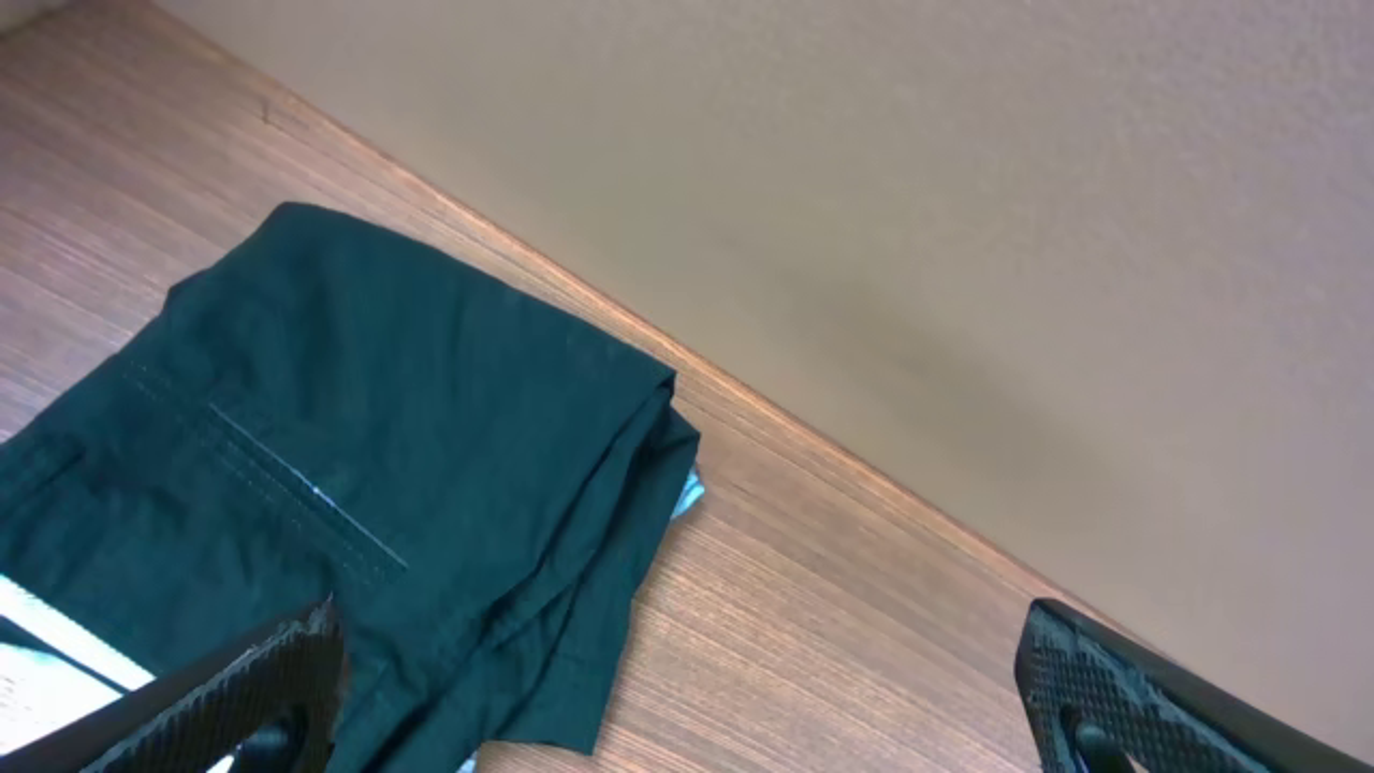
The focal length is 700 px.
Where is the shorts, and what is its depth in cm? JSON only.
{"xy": [368, 473], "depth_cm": 35.7}
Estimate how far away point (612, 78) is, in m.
0.35
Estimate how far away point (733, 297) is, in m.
0.44
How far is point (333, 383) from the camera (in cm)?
37.0
